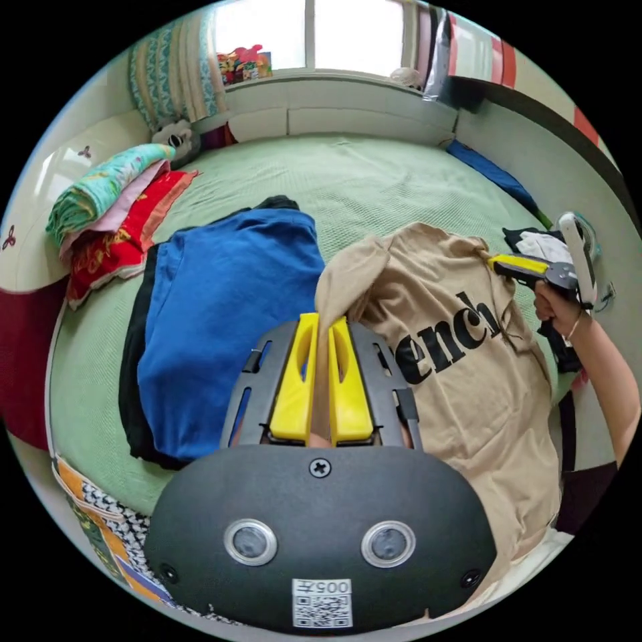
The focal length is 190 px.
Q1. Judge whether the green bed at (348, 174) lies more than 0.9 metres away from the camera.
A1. no

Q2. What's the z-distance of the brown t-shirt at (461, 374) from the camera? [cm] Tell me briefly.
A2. The camera sees the brown t-shirt at (461, 374) at a depth of 21.1 centimetres.

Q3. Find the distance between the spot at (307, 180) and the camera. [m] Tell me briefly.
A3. The distance between the lens and the spot at (307, 180) is 0.422 metres.

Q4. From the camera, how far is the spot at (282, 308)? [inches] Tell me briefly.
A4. The spot at (282, 308) has a depth from the camera of 7.7 inches.

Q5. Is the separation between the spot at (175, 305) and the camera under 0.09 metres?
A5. no

